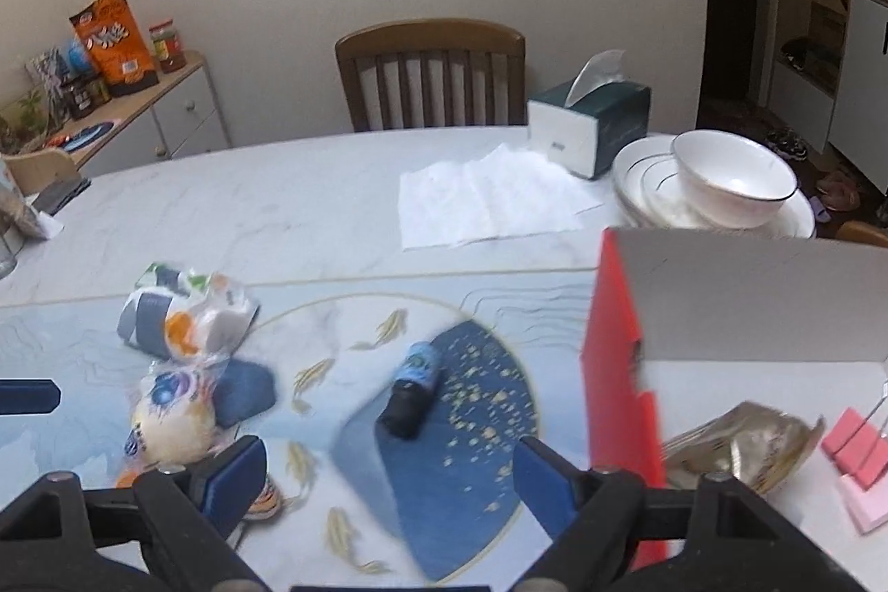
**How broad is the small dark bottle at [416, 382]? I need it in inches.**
~1.1 in

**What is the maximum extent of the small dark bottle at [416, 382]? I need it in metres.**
~0.064 m

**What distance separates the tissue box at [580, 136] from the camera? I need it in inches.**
~18.6 in

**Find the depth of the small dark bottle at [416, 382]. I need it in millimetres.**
~314 mm

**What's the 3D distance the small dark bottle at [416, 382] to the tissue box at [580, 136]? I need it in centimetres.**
~32.9 cm

